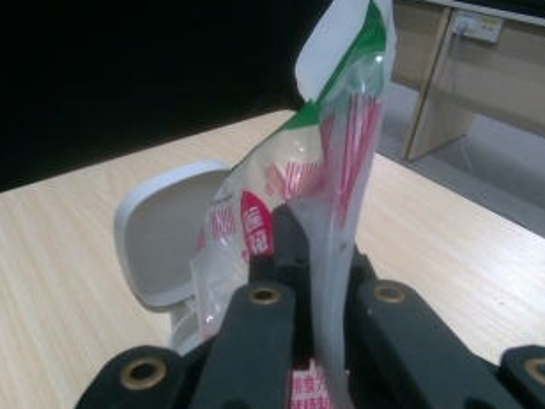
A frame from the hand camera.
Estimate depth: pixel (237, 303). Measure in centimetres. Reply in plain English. Looks like 7.0 centimeters.
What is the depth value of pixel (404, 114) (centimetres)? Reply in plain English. It's about 183.5 centimeters away.
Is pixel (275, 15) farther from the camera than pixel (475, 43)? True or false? False
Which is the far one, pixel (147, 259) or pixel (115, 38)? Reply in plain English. Looks like pixel (115, 38).
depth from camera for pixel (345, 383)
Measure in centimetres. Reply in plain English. It's about 7.5 centimeters away.
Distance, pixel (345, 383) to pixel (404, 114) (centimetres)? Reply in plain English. My estimate is 192.1 centimeters.
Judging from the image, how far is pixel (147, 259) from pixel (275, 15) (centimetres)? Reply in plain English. It comes to 56.8 centimeters.
